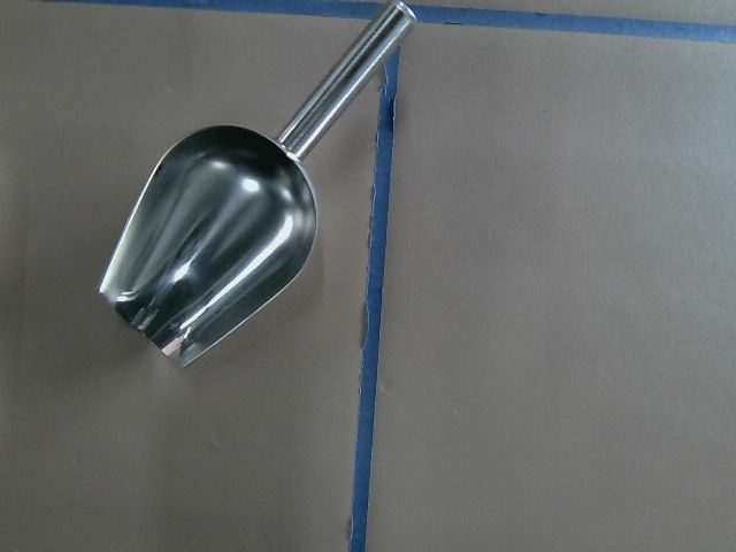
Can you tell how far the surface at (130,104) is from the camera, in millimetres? 328
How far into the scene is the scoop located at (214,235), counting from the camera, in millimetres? 302
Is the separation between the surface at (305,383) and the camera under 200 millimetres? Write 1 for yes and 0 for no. 0
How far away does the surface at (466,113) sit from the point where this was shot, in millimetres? 326
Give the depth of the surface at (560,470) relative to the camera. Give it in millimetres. 334
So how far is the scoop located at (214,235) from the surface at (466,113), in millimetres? 168
